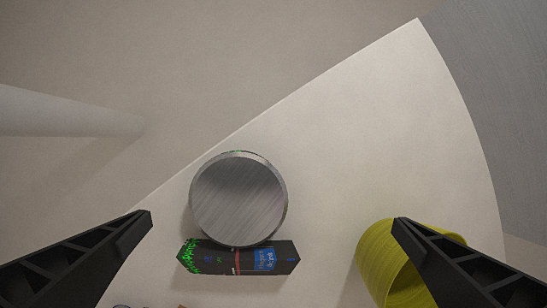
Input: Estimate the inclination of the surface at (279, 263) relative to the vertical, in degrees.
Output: 44 deg
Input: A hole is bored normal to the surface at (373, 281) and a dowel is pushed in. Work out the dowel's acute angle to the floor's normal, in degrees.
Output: 84 deg
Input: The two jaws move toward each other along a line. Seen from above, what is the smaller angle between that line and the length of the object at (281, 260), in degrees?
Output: 0 deg
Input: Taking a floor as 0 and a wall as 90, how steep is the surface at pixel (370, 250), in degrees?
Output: 81 deg
